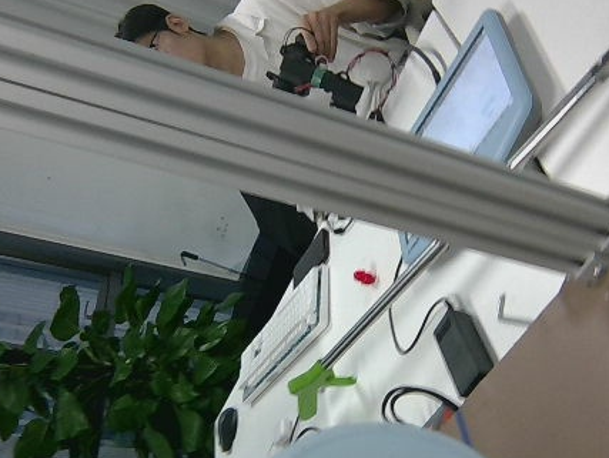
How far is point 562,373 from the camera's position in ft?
1.76

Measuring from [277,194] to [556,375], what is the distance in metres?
0.29

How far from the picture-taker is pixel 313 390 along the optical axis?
1002 millimetres

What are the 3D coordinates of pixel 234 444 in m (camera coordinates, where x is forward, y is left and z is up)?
(1.550, 0.165, -0.508)

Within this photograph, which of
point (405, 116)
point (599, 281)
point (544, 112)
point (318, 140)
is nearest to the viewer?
point (318, 140)

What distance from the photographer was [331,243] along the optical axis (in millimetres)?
1275

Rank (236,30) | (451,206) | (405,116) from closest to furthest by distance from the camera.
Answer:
(451,206) < (405,116) < (236,30)

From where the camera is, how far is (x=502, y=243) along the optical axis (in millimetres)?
477

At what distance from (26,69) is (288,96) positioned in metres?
0.15

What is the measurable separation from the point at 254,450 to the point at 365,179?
3.657 ft

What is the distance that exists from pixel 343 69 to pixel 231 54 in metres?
0.35

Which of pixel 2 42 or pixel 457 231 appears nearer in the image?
pixel 2 42

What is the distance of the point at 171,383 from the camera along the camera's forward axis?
2910mm

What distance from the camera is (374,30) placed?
54.14 inches

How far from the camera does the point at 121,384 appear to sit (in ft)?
9.64

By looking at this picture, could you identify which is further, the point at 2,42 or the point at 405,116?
the point at 405,116

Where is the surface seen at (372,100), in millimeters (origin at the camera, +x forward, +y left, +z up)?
(1227, -126, 236)

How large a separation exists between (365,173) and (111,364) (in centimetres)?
276.6

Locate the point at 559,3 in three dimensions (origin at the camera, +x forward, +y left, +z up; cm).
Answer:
(78.1, -29.9, 26.4)

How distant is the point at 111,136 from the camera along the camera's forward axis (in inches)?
15.36

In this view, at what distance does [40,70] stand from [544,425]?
0.46 meters

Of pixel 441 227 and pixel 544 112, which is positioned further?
pixel 544 112

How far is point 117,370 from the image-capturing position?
2912 mm
